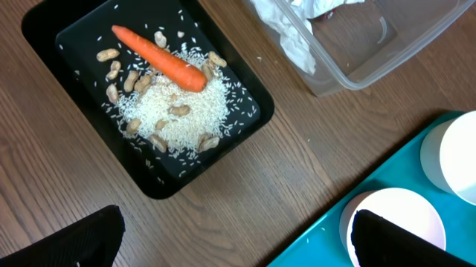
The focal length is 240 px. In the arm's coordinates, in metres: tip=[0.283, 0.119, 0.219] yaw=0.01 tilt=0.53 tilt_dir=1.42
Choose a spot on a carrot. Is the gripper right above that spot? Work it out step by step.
Carrot: pixel (186, 75)
Going straight down, the gripper lands at: (221, 171)
Error right in the picture ≈ -0.045 m
Error up in the picture ≈ 0.117 m
Picture right, in the arm's axes = (cos(yaw), sin(yaw)) = (cos(0.01), sin(0.01)) = (1.000, 0.010)
Picture up, in the arm's axes = (-sin(yaw), cos(yaw)) = (-0.010, 1.000)
Move = error right × picture right + error up × picture up = -0.045 × (1.000, 0.010) + 0.117 × (-0.010, 1.000) = (-0.046, 0.117) m
New position = tip + move = (0.283, 0.119) + (-0.046, 0.117) = (0.237, 0.236) m
Length of the move = √((-0.046)² + 0.117²) = 0.126 m
Lined up (within 0.02 m)? 0.126 ≥ 0.02, so no
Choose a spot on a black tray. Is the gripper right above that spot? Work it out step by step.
Black tray: pixel (55, 14)
Going straight down, the gripper lands at: (221, 171)
Error right in the picture ≈ -0.207 m
Error up in the picture ≈ 0.194 m
Picture right, in the arm's axes = (cos(yaw), sin(yaw)) = (cos(0.01), sin(0.01)) = (1.000, 0.010)
Picture up, in the arm's axes = (-sin(yaw), cos(yaw)) = (-0.010, 1.000)
Move = error right × picture right + error up × picture up = -0.207 × (1.000, 0.010) + 0.194 × (-0.010, 1.000) = (-0.209, 0.192) m
New position = tip + move = (0.283, 0.119) + (-0.209, 0.192) = (0.074, 0.311) m
Length of the move = √((-0.209)² + 0.192²) = 0.284 m
Lined up (within 0.02 m)? 0.284 ≥ 0.02, so no
